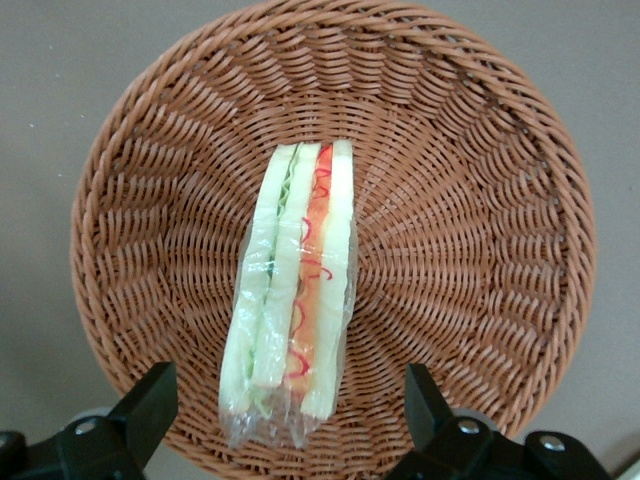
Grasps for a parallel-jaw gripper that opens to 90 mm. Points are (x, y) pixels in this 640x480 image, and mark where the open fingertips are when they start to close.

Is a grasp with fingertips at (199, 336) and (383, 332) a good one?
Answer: Yes

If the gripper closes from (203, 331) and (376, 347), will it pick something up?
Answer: Yes

